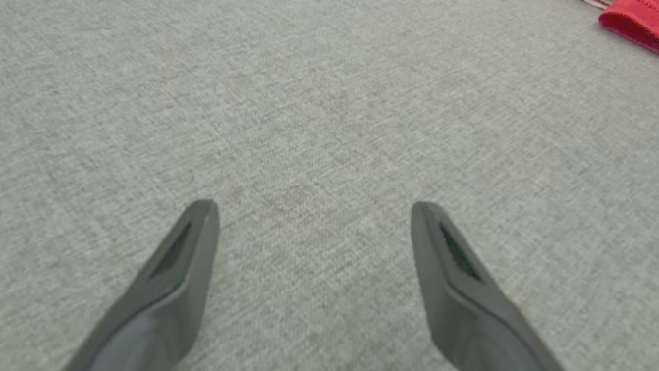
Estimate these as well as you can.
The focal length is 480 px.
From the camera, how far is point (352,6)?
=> approx. 0.241 m
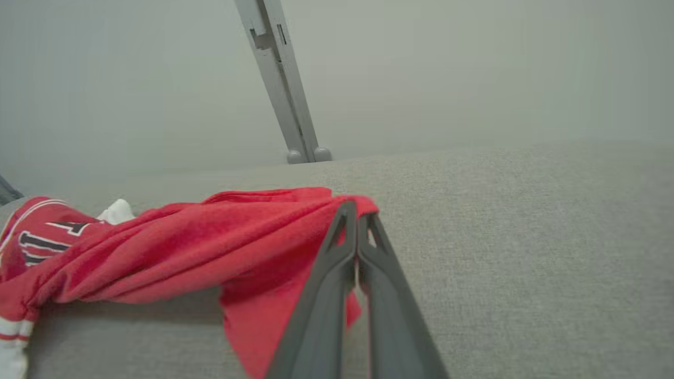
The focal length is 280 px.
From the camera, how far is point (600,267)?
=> approx. 0.178 m
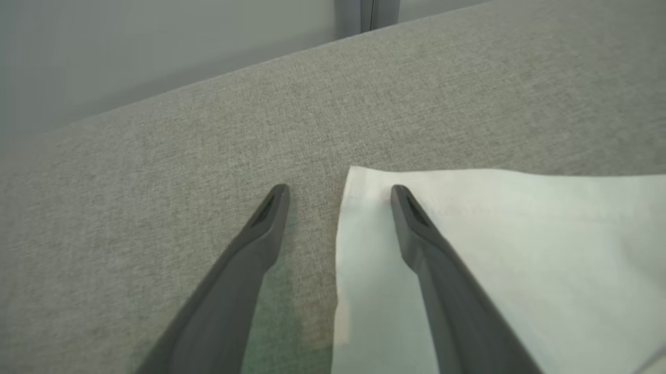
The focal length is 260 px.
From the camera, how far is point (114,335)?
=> approx. 0.091 m
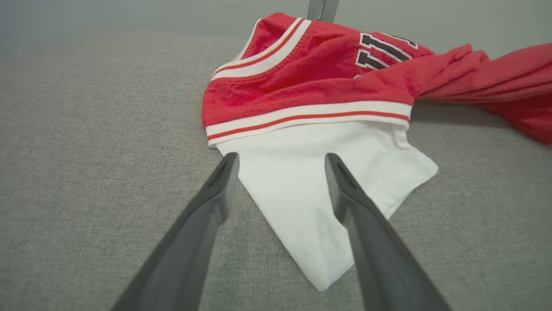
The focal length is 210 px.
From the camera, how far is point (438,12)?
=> approx. 0.558 m
